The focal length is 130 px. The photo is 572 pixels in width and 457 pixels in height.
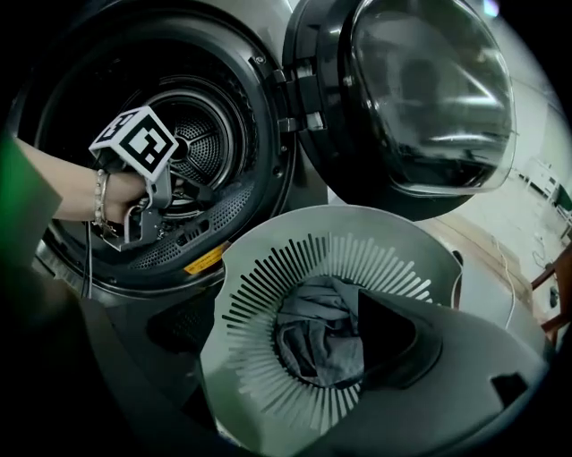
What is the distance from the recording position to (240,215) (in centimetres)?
23.5

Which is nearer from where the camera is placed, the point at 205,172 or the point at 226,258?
the point at 226,258

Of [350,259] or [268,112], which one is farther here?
[350,259]

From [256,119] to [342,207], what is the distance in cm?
19.2

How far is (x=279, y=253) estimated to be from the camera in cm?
28.5

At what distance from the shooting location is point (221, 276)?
0.25 metres

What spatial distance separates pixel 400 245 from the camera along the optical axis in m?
0.18

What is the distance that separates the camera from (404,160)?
0.12 metres

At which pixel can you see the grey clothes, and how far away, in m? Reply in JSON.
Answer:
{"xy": [320, 336], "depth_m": 0.227}

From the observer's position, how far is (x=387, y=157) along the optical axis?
0.385 feet

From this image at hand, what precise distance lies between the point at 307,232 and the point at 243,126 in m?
0.54

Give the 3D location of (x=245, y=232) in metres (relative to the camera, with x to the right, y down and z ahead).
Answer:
(-0.075, 0.009, 0.247)

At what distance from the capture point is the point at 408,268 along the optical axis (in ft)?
0.58

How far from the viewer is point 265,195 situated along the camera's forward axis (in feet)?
0.77

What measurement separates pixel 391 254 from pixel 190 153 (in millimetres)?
735

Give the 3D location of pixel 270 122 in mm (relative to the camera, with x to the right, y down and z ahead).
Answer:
(-23, -160, 170)

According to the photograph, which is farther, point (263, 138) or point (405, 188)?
point (263, 138)

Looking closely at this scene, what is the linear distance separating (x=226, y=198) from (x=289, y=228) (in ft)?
0.45
